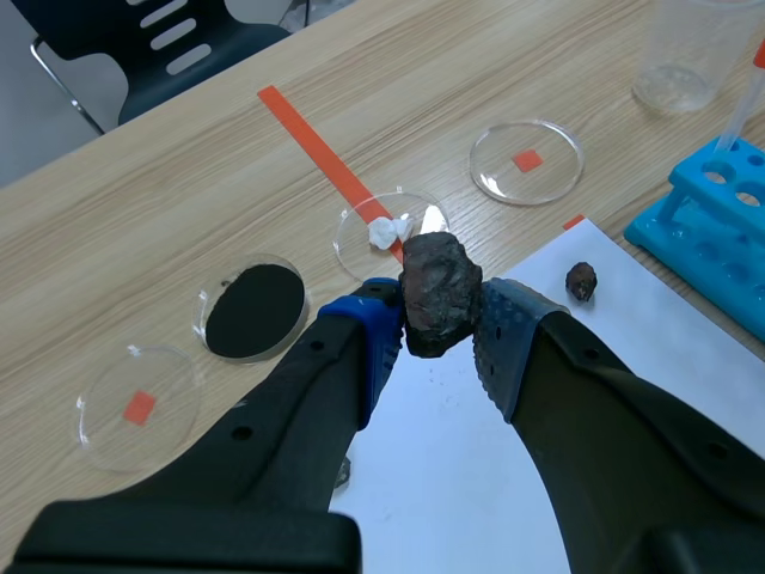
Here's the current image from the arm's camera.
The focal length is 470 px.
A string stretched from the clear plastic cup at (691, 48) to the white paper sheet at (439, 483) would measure 35 cm.
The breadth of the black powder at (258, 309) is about 8 cm.
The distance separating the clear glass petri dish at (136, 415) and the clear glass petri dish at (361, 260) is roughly 19 cm.
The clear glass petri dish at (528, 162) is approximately 9 cm in width.
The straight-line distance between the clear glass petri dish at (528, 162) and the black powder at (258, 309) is 25 cm.
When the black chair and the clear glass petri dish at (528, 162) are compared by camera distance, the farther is the black chair.
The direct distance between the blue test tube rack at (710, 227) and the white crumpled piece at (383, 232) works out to 22 cm.
